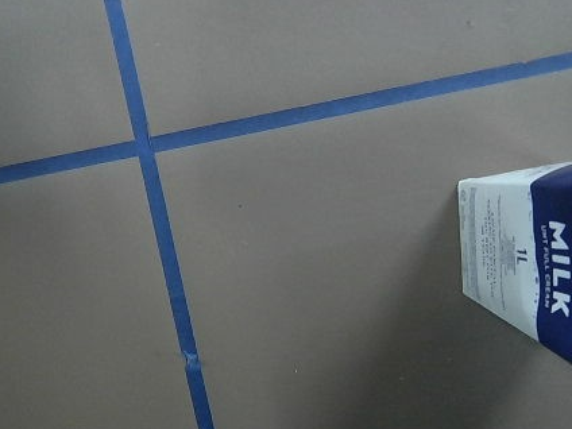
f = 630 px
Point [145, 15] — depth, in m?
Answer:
It's about 0.372 metres away.
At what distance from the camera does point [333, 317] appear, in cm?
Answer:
Depth: 38.4 centimetres.
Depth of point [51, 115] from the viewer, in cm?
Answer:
37.6 centimetres from the camera.
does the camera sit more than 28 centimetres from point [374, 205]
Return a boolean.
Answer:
true
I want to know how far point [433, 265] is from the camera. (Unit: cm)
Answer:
Depth: 38.2 centimetres.
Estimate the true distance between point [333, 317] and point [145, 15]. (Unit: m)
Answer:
Just about 0.213 metres.
